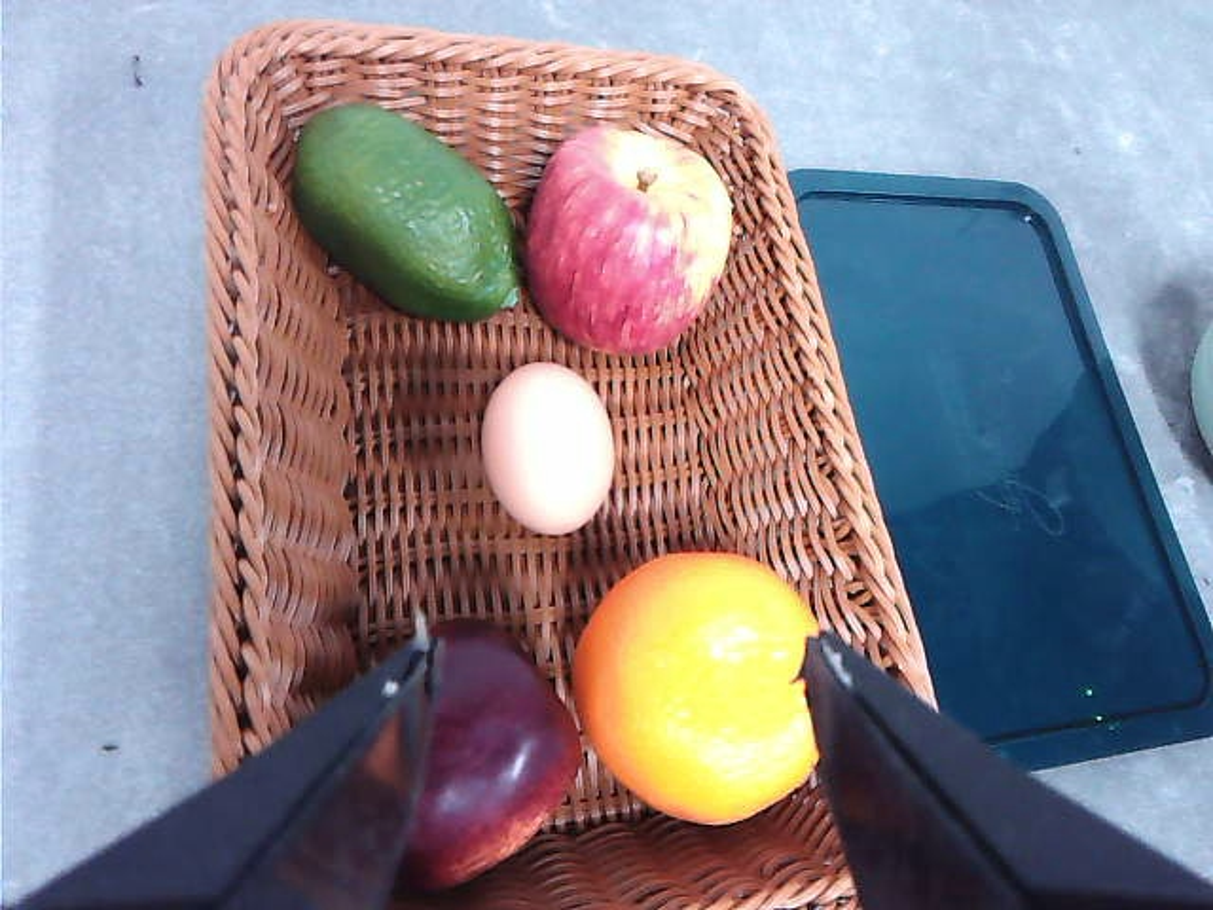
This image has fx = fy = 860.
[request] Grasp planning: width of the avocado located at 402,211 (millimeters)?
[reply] 54 millimeters
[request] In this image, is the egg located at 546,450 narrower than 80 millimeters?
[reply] Yes
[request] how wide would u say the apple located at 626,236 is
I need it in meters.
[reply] 0.068 meters
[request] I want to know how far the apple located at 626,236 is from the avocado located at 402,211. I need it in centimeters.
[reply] 7.2 centimeters
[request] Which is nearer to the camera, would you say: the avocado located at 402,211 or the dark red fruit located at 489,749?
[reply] The dark red fruit
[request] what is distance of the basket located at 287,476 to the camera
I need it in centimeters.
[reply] 24.9 centimeters
